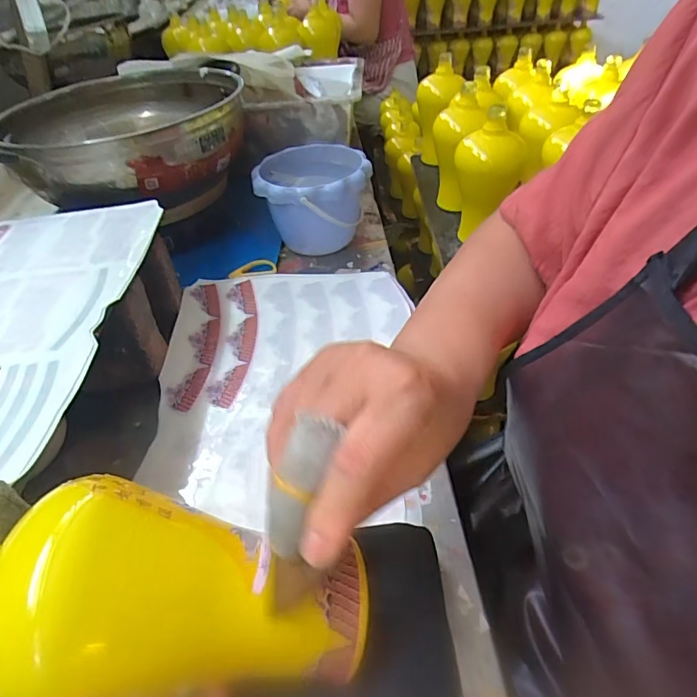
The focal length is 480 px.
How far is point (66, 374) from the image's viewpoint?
1.129 ft

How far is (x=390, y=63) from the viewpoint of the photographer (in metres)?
2.177

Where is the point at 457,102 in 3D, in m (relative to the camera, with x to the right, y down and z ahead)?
(0.177, -0.405, 0.787)

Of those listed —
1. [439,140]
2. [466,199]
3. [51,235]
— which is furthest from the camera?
[439,140]

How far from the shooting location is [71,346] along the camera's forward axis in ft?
1.198

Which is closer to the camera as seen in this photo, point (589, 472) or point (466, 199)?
point (589, 472)

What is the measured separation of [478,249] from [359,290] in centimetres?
25.9

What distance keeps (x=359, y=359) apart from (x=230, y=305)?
41.6 centimetres

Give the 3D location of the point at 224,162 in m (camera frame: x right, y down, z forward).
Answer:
(-0.165, -0.246, 0.626)

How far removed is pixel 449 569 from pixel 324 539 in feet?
0.661

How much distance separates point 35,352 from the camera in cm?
36.5

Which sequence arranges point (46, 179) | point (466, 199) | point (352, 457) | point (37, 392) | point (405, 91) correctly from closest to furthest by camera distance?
point (352, 457), point (37, 392), point (46, 179), point (466, 199), point (405, 91)

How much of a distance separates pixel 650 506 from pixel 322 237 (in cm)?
52.1

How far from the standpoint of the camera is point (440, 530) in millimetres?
381

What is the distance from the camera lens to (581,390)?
9.76 inches

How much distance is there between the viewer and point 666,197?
0.734ft

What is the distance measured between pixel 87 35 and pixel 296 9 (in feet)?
4.953

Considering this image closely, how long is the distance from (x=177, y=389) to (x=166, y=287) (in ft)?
0.400

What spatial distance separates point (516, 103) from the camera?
0.919 meters

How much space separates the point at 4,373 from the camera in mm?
353

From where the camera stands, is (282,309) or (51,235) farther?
(282,309)

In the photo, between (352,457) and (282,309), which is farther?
(282,309)

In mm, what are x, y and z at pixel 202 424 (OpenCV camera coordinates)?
(-142, 73, 465)
